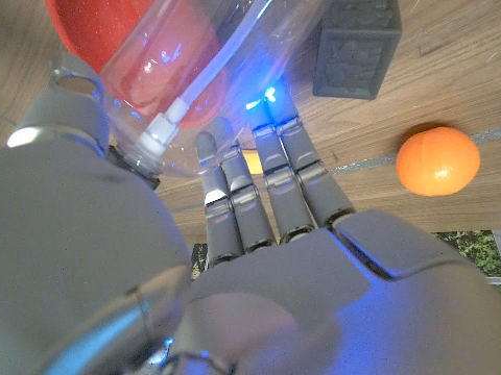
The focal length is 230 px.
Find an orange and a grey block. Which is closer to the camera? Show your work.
Orange: at (438, 160), depth ≈ 24.6 cm
Grey block: at (361, 30), depth ≈ 16.4 cm
Compare the depths: 16.4 < 24.6
Closer to the camera: grey block
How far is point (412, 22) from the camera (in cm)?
19.8
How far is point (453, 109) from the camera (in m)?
0.255
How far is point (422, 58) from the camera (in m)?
0.219
